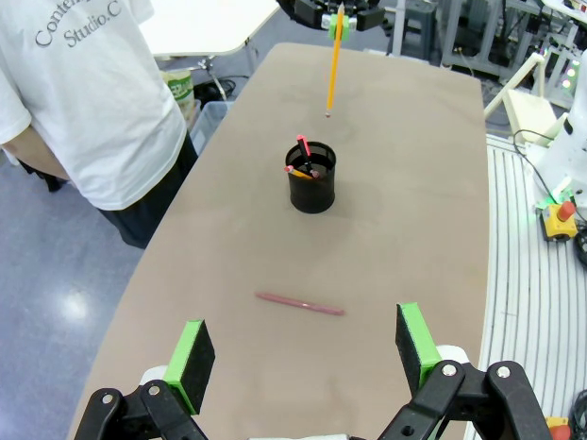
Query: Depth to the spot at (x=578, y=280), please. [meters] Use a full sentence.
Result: From the viewpoint of this photo, the spot at (x=578, y=280) is 0.620 m away.
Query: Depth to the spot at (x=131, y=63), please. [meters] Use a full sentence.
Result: From the viewpoint of this photo, the spot at (x=131, y=63) is 0.611 m away.
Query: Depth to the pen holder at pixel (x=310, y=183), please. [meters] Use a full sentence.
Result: From the viewpoint of this photo, the pen holder at pixel (x=310, y=183) is 0.543 m away.
